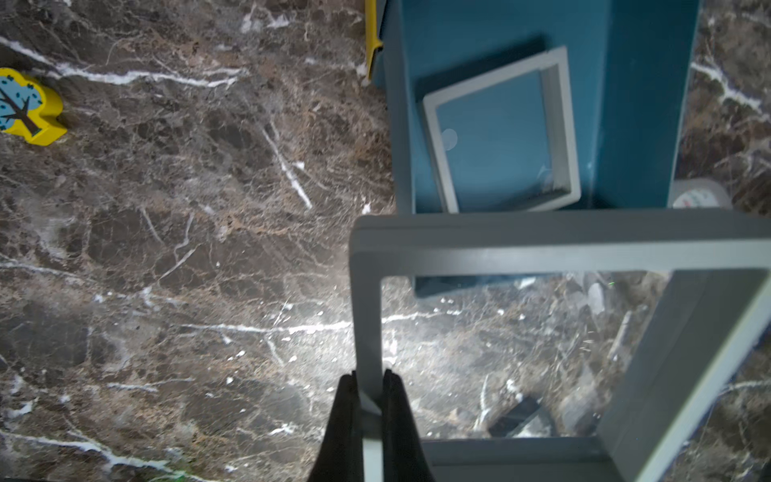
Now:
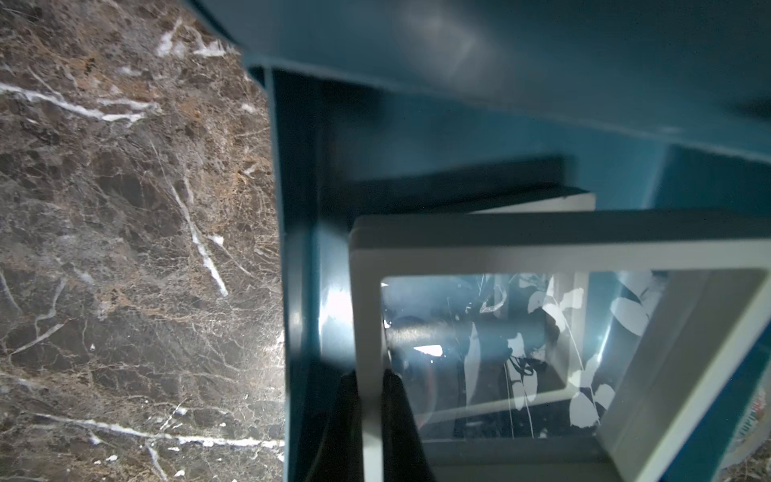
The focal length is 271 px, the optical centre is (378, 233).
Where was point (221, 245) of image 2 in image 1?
[303, 169]
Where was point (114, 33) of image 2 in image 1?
[210, 21]
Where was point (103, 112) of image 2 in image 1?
[208, 81]
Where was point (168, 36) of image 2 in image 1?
[247, 17]
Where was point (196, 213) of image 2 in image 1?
[281, 147]
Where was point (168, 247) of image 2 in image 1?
[265, 176]
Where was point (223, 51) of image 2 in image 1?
[287, 21]
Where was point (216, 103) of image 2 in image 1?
[287, 61]
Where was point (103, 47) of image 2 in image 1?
[203, 32]
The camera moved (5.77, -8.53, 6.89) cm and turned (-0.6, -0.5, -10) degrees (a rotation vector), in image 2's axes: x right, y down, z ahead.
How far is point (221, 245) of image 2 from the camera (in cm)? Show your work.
Same point in image 1: (303, 169)
Lens distortion: small
Without the rotation = (303, 169) rotated by (0.6, 0.5, 10) degrees = (318, 154)
Shift in x = 318 - 221 = 97 px
Pixels from centre = 318 - 378 = -60 px
Depth = (focal length · move right - pixels from centre · move ahead) / shift = (271 · 5.77 - (-60) · 6.89) / 97 = (1563.67 - (-413.4)) / 97 = 1977.07 / 97 = 20.4 cm
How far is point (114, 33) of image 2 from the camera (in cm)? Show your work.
Same point in image 1: (210, 21)
Lens distortion: small, but non-square pixels can throw off triangulation
Depth by eye ≈ 18.1 cm
